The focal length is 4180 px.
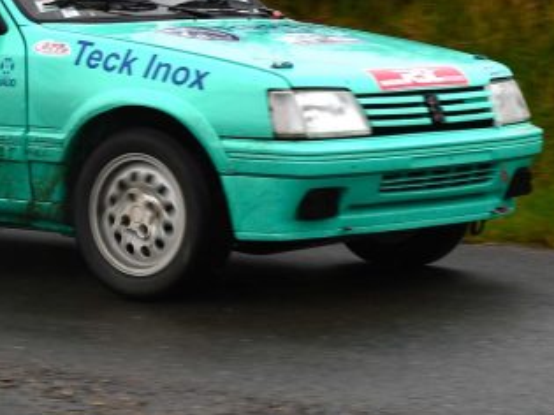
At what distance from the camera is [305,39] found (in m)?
17.9

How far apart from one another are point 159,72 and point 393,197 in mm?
1075

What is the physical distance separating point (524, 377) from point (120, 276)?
10.4 ft

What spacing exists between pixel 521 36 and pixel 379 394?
49.3 feet

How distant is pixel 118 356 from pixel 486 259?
202 inches

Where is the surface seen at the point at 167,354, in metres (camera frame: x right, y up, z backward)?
(-0.40, -0.53, -15.19)

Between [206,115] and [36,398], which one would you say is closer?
[36,398]

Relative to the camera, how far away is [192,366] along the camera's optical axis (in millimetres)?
14752

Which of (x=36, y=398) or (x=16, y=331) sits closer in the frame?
(x=36, y=398)

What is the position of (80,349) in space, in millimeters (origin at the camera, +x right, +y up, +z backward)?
(-726, -522, -15401)

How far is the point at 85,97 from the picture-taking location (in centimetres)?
1727

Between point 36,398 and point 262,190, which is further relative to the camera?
point 262,190

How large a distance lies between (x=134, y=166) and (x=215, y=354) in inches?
80.6

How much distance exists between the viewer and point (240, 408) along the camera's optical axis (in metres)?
13.4

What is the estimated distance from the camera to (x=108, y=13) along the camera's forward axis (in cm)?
1831

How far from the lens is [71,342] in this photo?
15682mm

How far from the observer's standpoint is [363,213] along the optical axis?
55.2ft

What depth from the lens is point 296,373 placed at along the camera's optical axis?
47.7ft

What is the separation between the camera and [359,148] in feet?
54.1

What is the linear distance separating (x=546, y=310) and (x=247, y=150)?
1534mm

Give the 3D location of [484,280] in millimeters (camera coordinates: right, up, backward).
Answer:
(924, -325, -18629)
